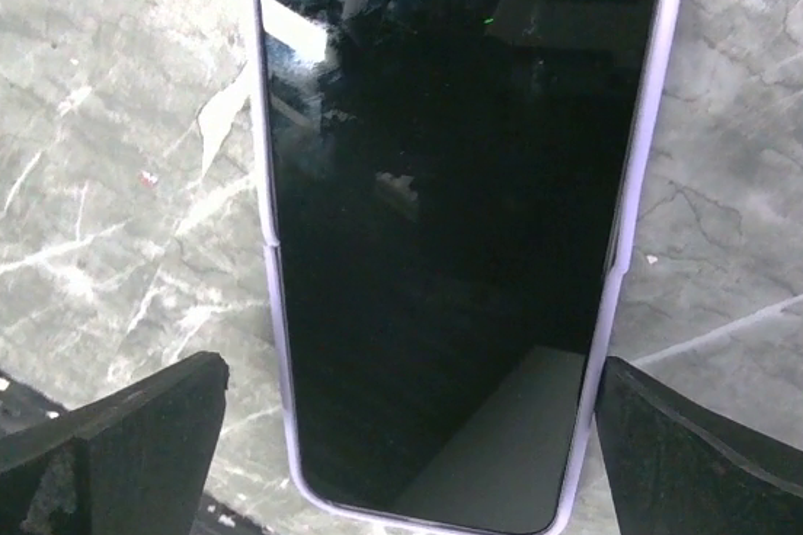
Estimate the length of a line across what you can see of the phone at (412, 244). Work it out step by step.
True span ≈ 8.1 cm
Endpoints: (265, 244), (630, 244)
Apparent span = 630 - 265 = 365 px
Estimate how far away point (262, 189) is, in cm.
14.0
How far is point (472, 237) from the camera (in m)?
0.135
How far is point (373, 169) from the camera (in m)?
0.132
